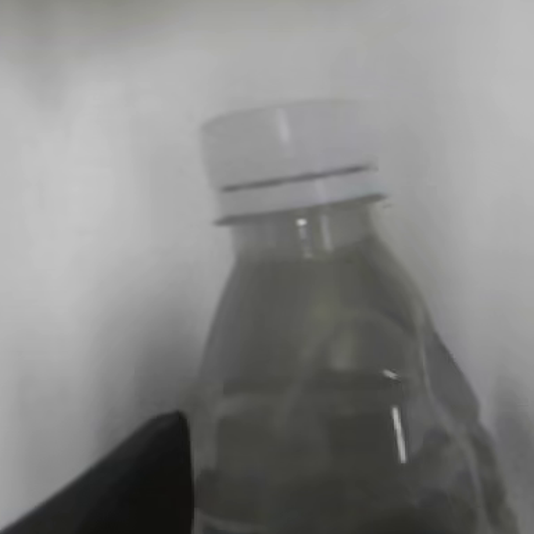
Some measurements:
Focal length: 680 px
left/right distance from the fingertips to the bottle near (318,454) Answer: left by 1.0cm
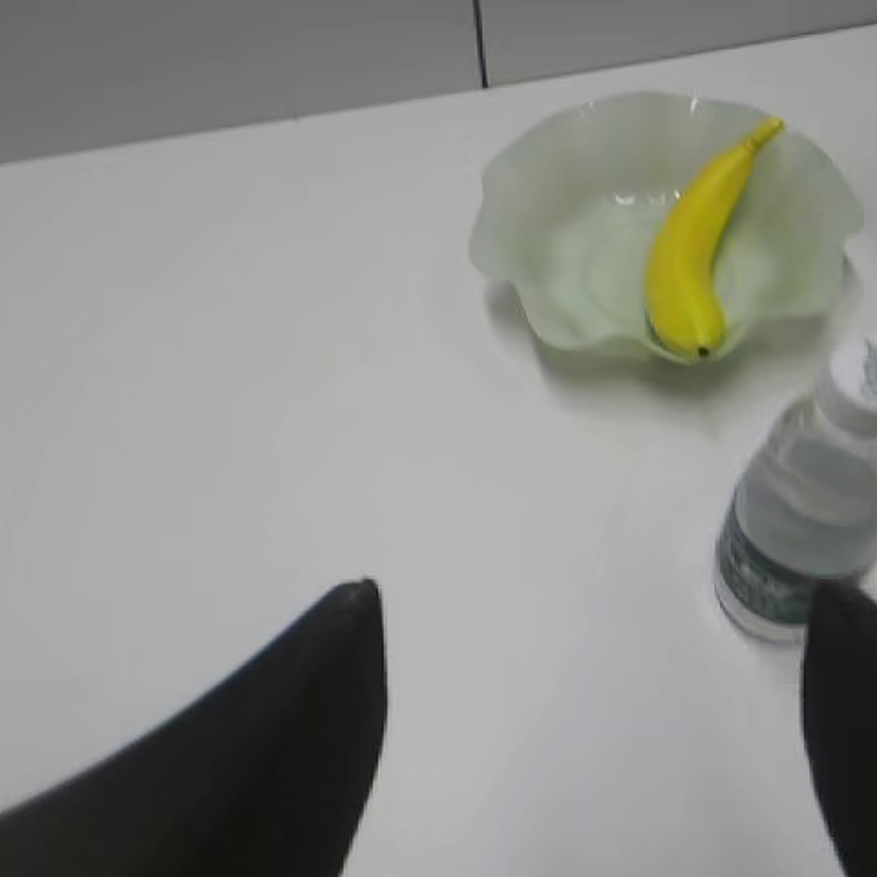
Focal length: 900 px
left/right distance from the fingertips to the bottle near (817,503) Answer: right by 8.0cm
